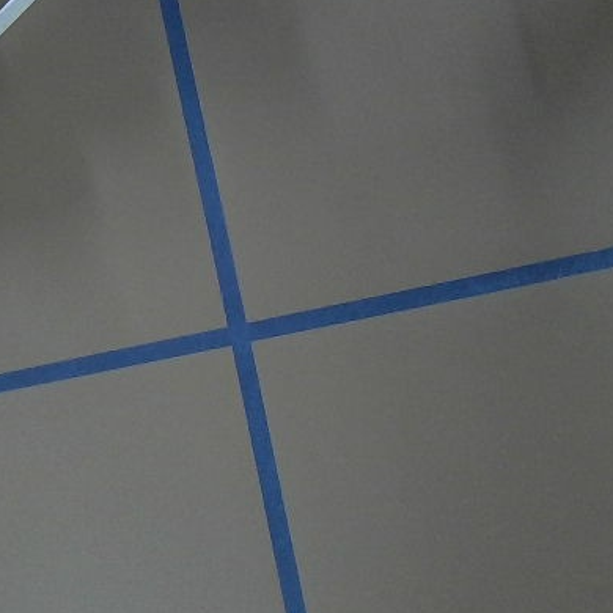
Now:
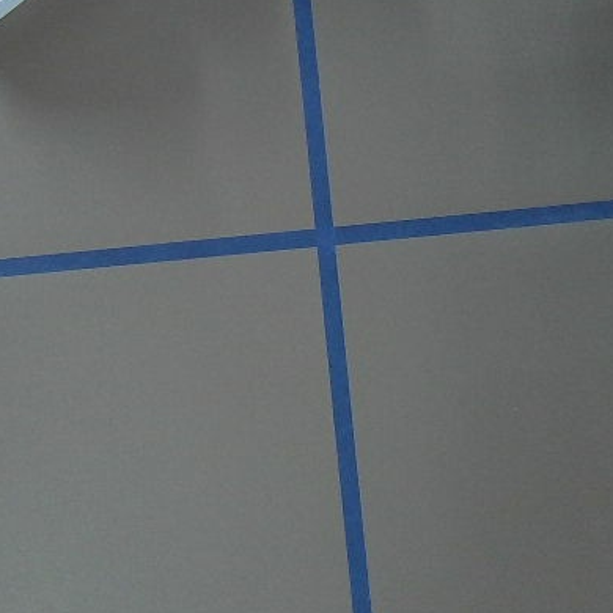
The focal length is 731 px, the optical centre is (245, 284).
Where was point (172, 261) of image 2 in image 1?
[82, 378]
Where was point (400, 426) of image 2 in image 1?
[340, 532]
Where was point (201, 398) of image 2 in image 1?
[127, 520]
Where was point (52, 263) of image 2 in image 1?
out of view
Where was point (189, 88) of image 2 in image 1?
[82, 194]
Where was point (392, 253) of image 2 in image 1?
[311, 345]
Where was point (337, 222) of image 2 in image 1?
[249, 317]
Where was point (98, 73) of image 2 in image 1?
out of view
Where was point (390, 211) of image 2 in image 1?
[304, 299]
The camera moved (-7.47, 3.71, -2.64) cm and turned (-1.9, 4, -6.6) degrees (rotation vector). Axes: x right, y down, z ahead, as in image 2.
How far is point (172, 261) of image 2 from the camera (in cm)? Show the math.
Same point in image 1: (82, 378)
Lens distortion: small
Corrected for the turn = (82, 378) rotated by (1.9, -4, 6.6) degrees = (20, 332)
Parallax in x = 20 − 172 = -152 px
Pixels from centre = 20 − 245 = -225 px
Depth = (focal length × move right − pixels from centre × move ahead) ÷ parallax = (731 × (-7.47) − (-225) × (-2.64)) ÷ (-152) = (-5460.57 − 594) ÷ (-152) = -6054.57 ÷ (-152) = 39.8 cm
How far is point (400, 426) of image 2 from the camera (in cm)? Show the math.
Same point in image 1: (340, 532)
Lens distortion: small
Corrected for the turn = (340, 532) rotated by (1.9, -4, 6.6) degrees = (261, 510)
Parallax in x = 261 − 400 = -139 px
Pixels from centre = 261 − 245 = 16 px
Depth = (focal length × move right − pixels from centre × move ahead) ÷ parallax = (731 × (-7.47) − 16 × (-2.64)) ÷ (-139) = (-5460.57 − (-42.24)) ÷ (-139) = -5418.33 ÷ (-139) = 39.0 cm
